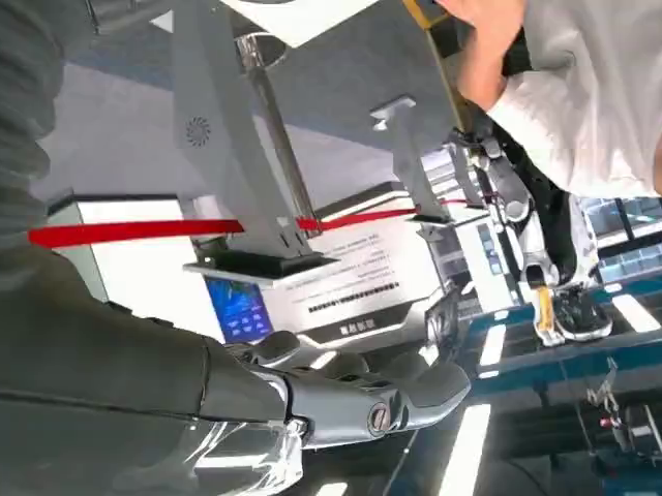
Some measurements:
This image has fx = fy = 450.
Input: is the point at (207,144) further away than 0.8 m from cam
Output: yes
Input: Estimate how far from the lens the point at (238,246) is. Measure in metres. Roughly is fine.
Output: ~1.39 m
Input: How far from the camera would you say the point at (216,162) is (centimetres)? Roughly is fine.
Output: ~139 cm
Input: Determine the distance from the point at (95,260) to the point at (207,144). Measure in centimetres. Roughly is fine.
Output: ~203 cm
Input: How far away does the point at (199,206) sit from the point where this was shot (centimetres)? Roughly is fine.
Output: ~407 cm
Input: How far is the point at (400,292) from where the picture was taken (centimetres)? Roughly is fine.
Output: ~631 cm
